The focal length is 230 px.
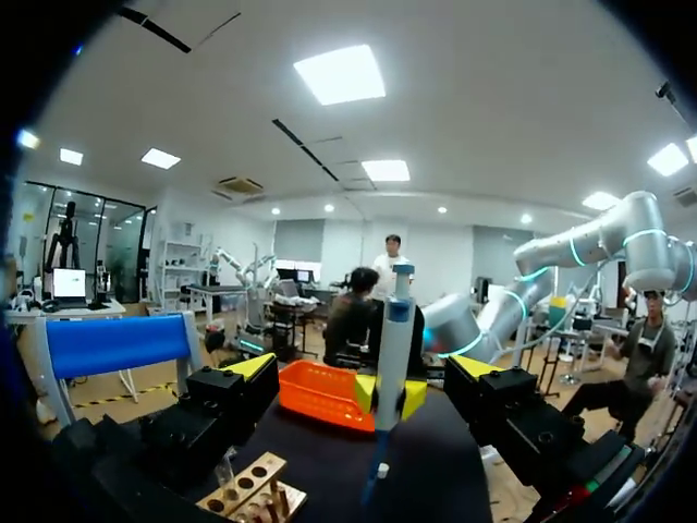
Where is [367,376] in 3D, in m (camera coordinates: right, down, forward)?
(0.008, 0.103, 0.215)

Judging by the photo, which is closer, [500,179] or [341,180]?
[500,179]

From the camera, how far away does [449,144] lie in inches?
85.84

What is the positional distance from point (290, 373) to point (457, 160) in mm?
2936

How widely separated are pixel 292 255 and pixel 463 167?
4.783 m

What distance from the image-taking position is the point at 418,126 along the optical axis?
195.6cm

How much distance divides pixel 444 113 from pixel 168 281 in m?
4.969

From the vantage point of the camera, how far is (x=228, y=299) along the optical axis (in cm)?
484.8

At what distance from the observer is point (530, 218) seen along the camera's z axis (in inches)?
145.70

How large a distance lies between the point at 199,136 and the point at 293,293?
7.694 ft

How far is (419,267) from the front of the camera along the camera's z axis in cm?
523.5

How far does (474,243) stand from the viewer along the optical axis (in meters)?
4.969

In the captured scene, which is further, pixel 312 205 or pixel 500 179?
pixel 312 205

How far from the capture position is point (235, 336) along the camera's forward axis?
2.815 metres

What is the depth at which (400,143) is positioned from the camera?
7.631 feet

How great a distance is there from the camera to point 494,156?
85.64 inches

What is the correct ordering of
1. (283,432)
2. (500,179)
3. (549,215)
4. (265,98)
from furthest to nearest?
(549,215), (500,179), (265,98), (283,432)

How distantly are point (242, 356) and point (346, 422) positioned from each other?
243.2 cm

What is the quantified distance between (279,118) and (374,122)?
970 millimetres

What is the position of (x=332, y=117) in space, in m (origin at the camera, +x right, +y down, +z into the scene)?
(-0.267, -1.537, 1.905)

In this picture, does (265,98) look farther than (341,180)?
No

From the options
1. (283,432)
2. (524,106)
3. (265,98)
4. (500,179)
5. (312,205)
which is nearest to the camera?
(283,432)

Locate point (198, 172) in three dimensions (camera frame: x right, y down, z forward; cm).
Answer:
(-268.8, -167.0, 290.8)
